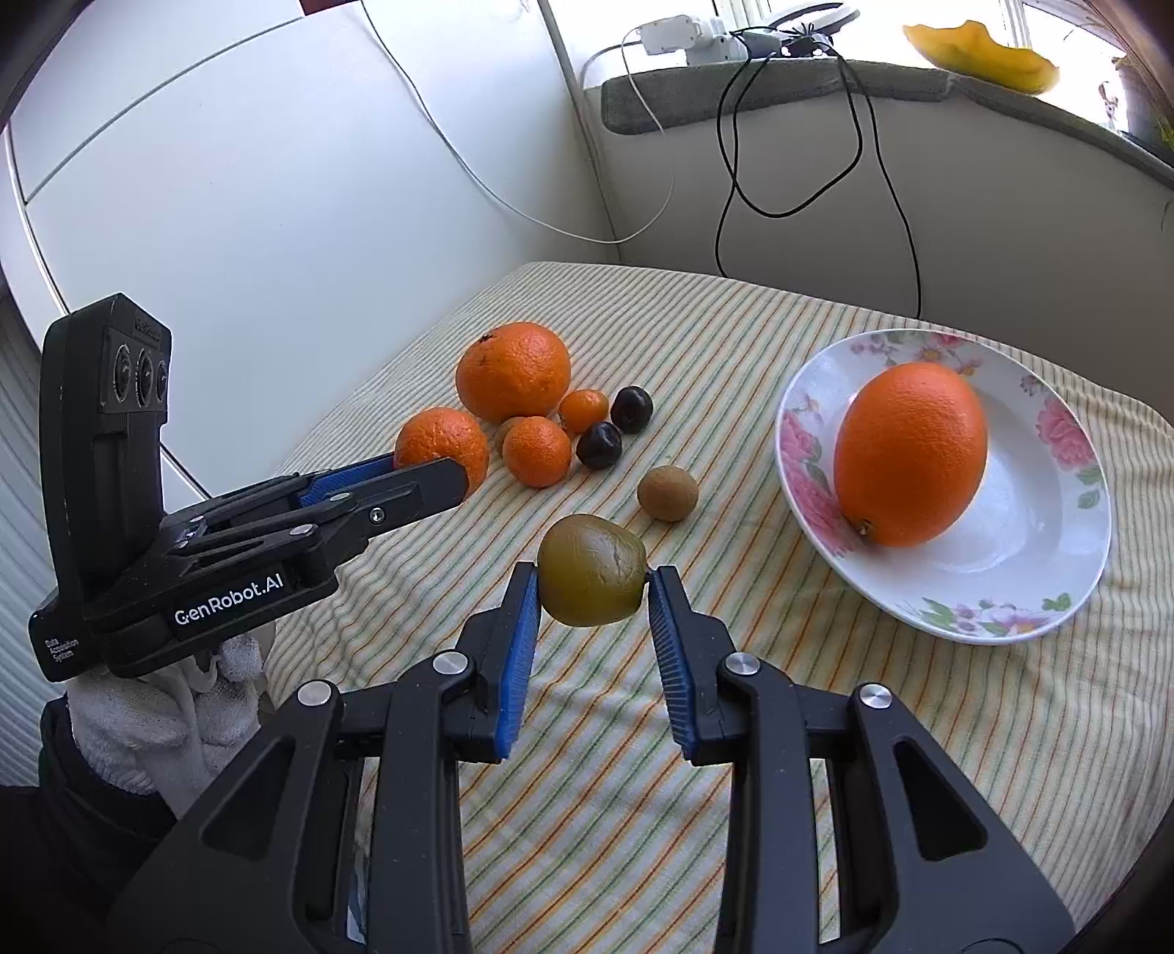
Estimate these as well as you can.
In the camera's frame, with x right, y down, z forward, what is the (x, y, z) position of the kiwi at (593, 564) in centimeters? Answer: [0.1, 2.5, 11.2]
